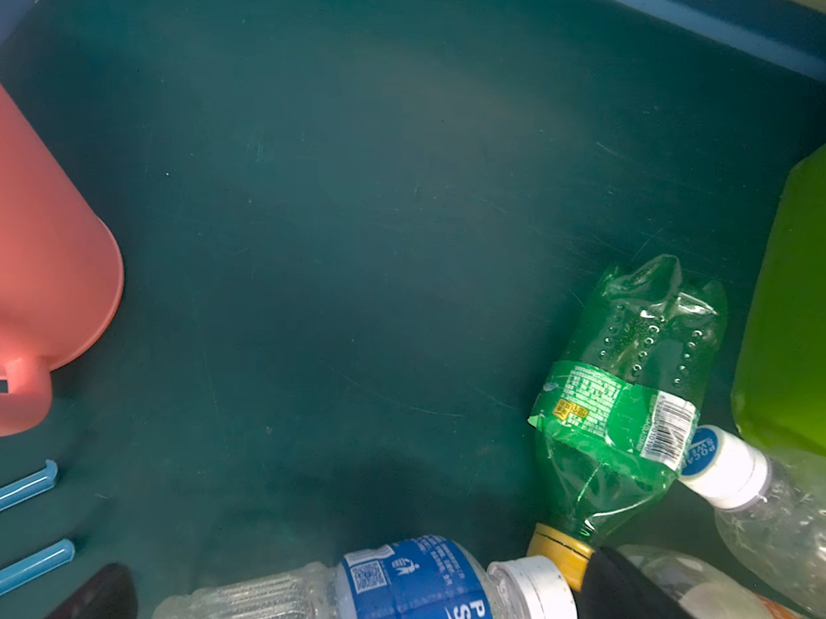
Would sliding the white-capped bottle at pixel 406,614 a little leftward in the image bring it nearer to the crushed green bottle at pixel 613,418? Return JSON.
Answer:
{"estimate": "no"}
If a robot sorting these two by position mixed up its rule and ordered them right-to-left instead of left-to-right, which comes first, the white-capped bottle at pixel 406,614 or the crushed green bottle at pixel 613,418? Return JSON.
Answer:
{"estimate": "the crushed green bottle"}
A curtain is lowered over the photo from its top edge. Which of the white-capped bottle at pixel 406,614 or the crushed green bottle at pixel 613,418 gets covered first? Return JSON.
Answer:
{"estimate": "the crushed green bottle"}
